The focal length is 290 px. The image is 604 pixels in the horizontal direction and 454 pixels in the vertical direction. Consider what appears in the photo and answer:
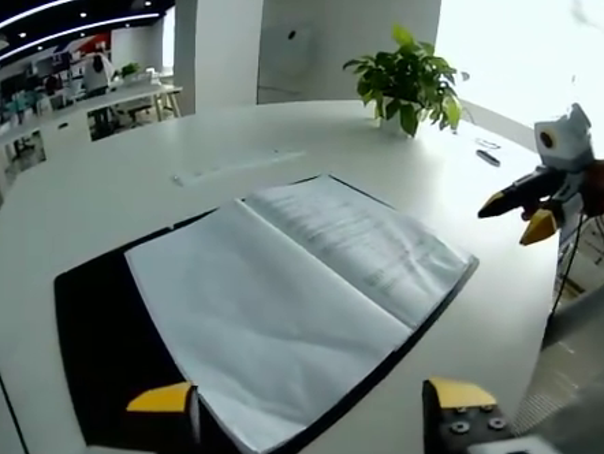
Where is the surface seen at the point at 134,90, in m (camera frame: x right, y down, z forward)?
(-1.642, -1.381, 2.271)

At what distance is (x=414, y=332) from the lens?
0.837 feet

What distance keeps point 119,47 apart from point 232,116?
21.872 ft

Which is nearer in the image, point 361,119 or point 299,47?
point 361,119

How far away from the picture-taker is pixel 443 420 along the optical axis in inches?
2.65

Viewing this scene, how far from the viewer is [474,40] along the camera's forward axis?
172.1 centimetres

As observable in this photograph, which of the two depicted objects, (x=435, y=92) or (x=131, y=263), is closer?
(x=131, y=263)

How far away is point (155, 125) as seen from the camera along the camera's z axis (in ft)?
2.926

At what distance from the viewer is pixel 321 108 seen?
117.9cm

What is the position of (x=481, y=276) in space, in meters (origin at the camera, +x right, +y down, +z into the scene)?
(0.243, 0.062, 0.332)

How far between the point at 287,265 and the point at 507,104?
2.463 m

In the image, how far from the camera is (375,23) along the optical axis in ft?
7.345

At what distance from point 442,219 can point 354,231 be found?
0.185 metres

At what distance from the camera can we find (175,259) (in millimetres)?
320

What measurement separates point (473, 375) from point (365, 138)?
2.382 feet

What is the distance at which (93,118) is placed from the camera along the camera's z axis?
333.3 cm

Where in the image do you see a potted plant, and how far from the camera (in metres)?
(405, 75), 0.766 metres

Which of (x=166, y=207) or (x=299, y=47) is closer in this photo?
(x=166, y=207)
